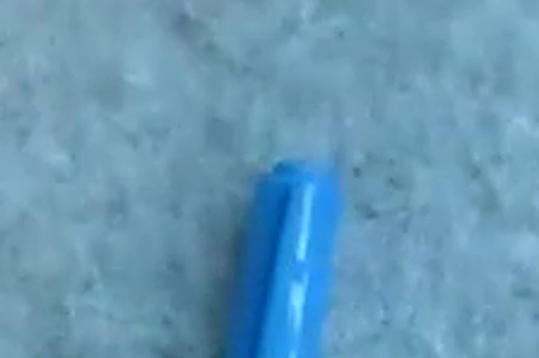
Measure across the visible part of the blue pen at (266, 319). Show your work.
Real span: about 1.2 cm
Opposite edges: (229, 312), (324, 330)
Span in pixels = sqrt((324 - 229)^2 + (330 - 312)^2) = 97 px
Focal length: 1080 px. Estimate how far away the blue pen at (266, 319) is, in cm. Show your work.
Depth = focal length * real span / span in pixels = 1080 * 1.2 / 97 = 13.4 cm
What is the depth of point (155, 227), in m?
0.15
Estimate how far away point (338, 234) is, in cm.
14.8
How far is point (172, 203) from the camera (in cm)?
14.9
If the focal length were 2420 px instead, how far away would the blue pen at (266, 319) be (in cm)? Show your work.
Depth = focal length * real span / span in pixels = 2420 * 1.2 / 97 = 29.9 cm
